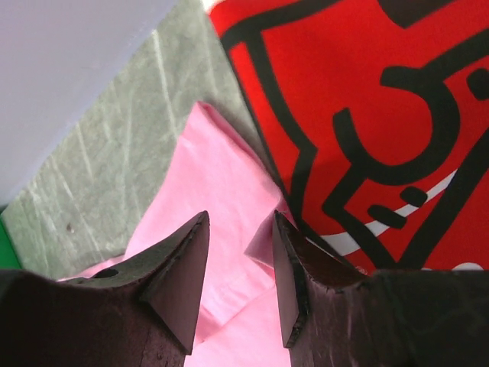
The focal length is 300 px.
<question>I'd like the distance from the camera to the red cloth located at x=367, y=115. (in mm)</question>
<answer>105</answer>
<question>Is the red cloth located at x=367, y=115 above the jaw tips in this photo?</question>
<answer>yes</answer>
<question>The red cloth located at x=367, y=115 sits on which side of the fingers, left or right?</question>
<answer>right</answer>
